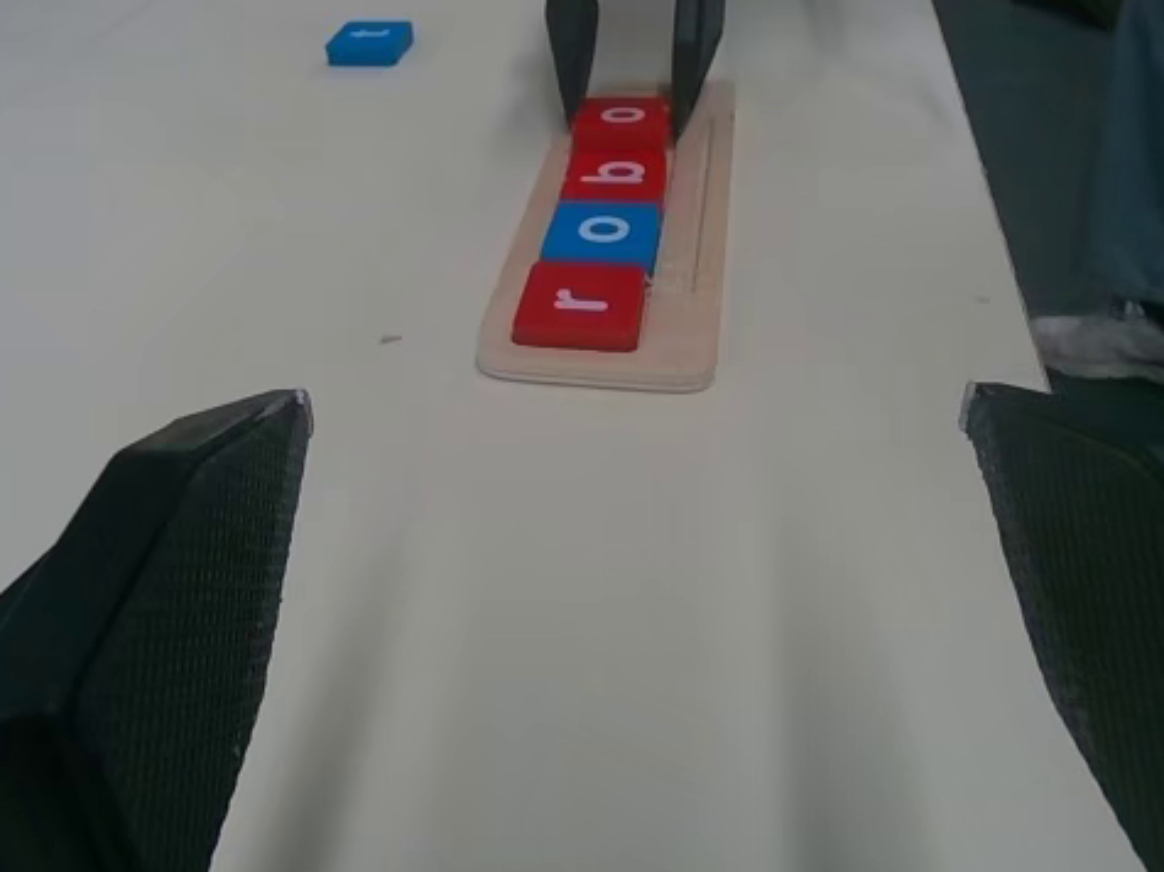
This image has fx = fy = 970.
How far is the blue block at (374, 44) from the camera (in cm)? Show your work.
True size: about 3.8 cm
Edge pixels: (327, 44), (412, 44)
Size in the image = 412 - 327 = 85 px
Depth = focal length * true size / size in the image = 970 * 3.8 / 85 = 43.4 cm
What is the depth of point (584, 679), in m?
0.18
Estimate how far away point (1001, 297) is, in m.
0.26
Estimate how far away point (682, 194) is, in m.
0.32
